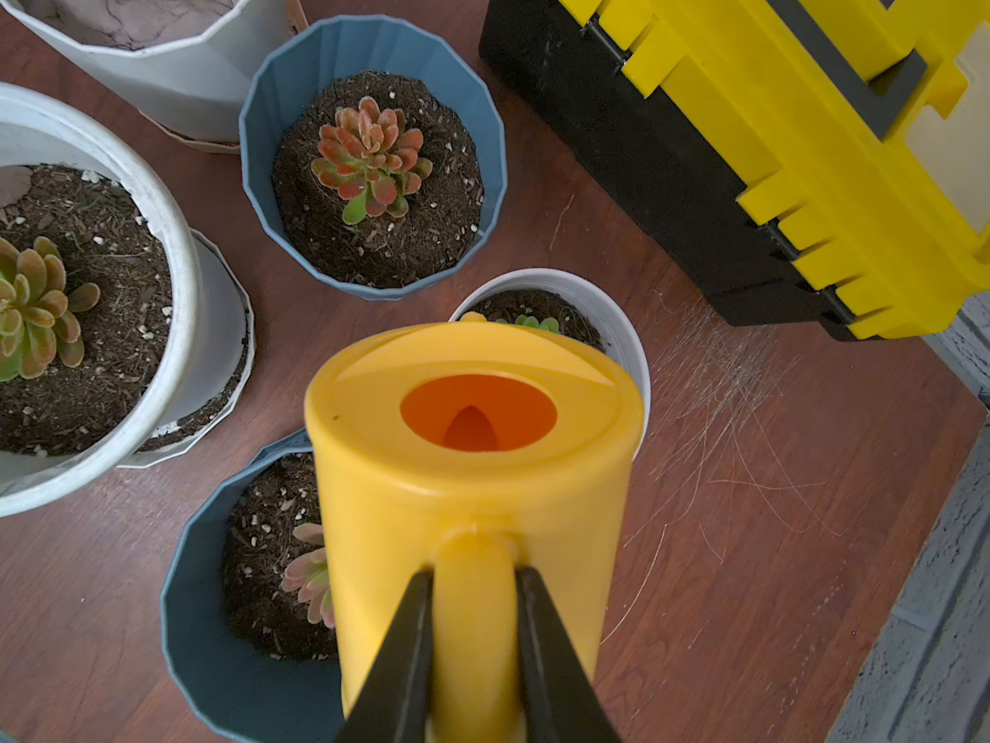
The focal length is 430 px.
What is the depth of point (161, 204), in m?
0.187
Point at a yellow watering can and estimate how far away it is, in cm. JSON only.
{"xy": [504, 573], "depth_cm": 6.9}
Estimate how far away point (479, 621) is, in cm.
6.4
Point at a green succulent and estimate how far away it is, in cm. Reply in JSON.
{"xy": [9, 312], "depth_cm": 19.9}
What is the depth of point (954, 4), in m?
0.233
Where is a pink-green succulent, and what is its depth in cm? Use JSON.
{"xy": [371, 162], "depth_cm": 23.3}
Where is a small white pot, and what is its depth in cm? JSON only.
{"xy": [584, 296], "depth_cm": 26.1}
